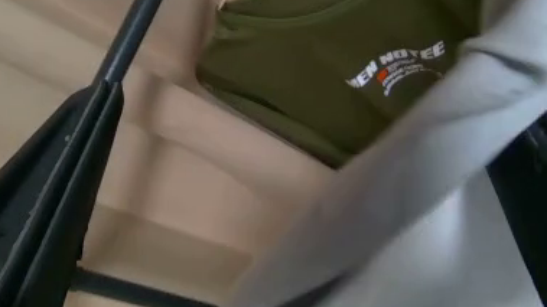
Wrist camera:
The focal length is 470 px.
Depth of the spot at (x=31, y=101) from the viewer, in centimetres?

52.5 centimetres

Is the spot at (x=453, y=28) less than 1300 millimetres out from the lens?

Yes

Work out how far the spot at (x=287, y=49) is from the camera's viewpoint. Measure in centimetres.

58.8 centimetres

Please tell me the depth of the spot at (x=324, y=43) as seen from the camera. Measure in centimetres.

57.7 centimetres

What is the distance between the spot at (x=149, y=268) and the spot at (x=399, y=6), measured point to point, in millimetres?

451 millimetres

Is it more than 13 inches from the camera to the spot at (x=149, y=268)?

Yes

